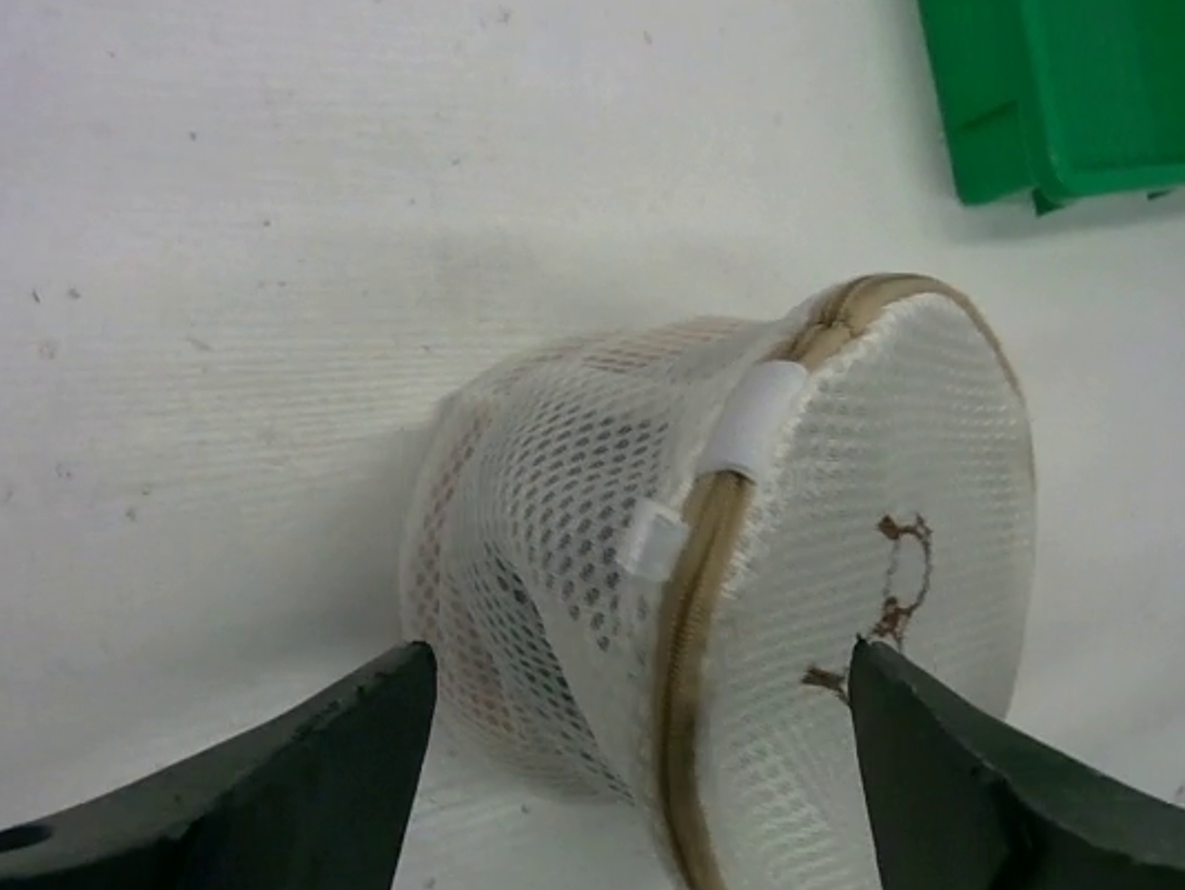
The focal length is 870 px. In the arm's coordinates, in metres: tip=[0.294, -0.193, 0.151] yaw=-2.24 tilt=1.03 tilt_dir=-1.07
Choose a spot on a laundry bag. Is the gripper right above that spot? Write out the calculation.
Laundry bag: pixel (666, 522)
Where the gripper would land: (623, 646)
Gap right in the picture ≈ 0.005 m
Gap up in the picture ≈ 0.023 m
Picture right, in the arm's axes = (cos(yaw), sin(yaw)) = (cos(-2.24), sin(-2.24)) = (-0.620, -0.784)
Picture up, in the arm's axes = (-sin(yaw), cos(yaw)) = (0.784, -0.620)
Move = gap right × picture right + gap up × picture up = 0.005 × (-0.620, -0.784) + 0.023 × (0.784, -0.620) = (0.015, -0.018) m
Target = tip + move = (0.294, -0.193) + (0.015, -0.018) = (0.309, -0.211) m
Distance to move = √(0.015² + (-0.018)²) = 0.023 m
Lined up (within 0.02 m)? 0.023 ≥ 0.02, so no
